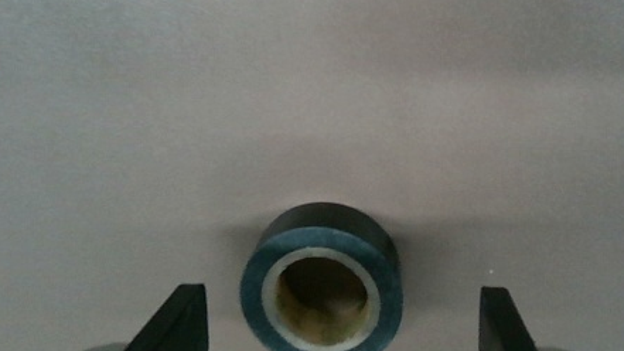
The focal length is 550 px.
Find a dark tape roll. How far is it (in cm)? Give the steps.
Position in the image: (320, 285)
Edges: (241, 286), (401, 286)
Span in the image = 401 - 241 = 160 px
True span: about 5.1 cm
Distance = focal length * true span / span in the image = 550 * 5.1 / 160 = 17.5 cm
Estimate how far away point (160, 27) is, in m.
0.169
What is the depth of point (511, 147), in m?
0.176
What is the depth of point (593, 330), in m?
0.193
